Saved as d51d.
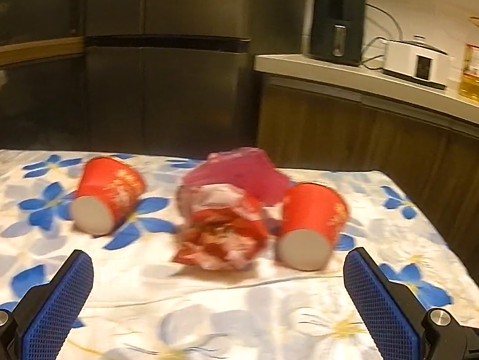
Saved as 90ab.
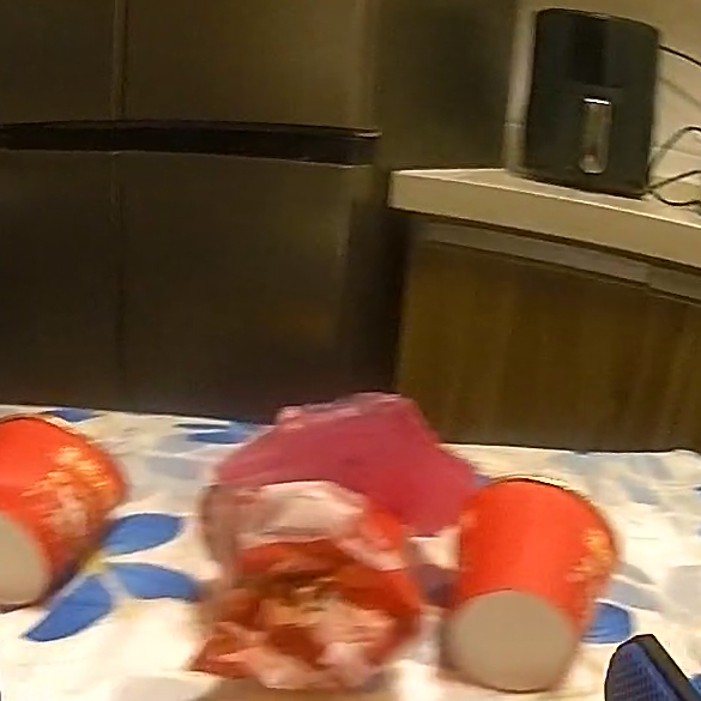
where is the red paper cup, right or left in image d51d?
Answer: Right.
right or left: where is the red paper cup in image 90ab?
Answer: Right.
